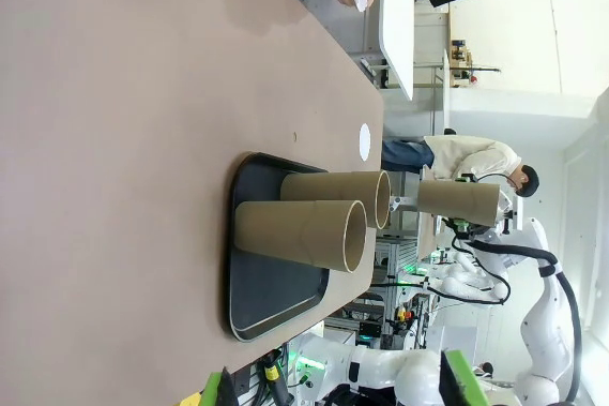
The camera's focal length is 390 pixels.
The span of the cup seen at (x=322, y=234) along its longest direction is 16.8 cm.
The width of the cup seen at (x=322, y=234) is 7.2 cm.
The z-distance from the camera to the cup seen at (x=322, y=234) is 42.7 cm.
